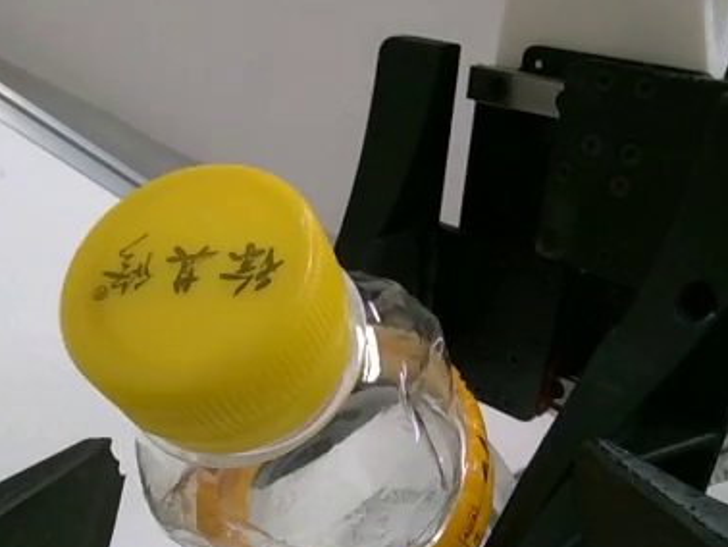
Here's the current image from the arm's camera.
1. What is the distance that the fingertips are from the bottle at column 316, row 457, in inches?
1.8 in.
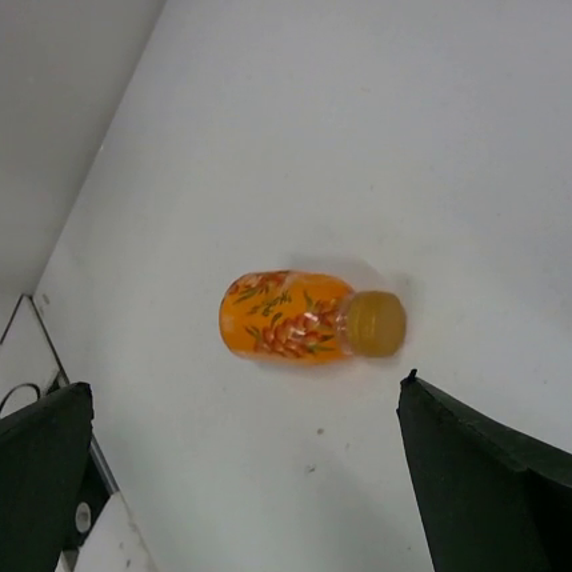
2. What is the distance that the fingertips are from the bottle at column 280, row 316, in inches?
7.1 in.
